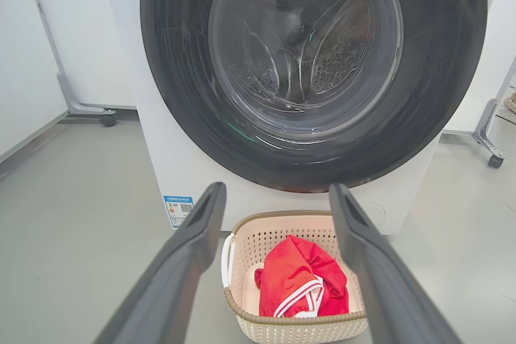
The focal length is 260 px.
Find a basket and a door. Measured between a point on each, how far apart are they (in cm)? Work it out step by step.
Basket: at (287, 328), depth ≈ 35.4 cm
Door: at (437, 67), depth ≈ 34.3 cm
Offset in the image plane ≈ 40.7 cm
Depth offset = 35.4 − 34.3 = 1.1 cm
Total distance = √(offset in the image plane² + depth offset²) = √(40.7² + 1.1²) = 40.7 cm
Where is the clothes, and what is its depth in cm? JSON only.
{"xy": [299, 280], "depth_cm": 44.5}
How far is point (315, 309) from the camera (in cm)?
43.5
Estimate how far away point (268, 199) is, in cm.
57.6
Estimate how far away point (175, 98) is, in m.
0.423
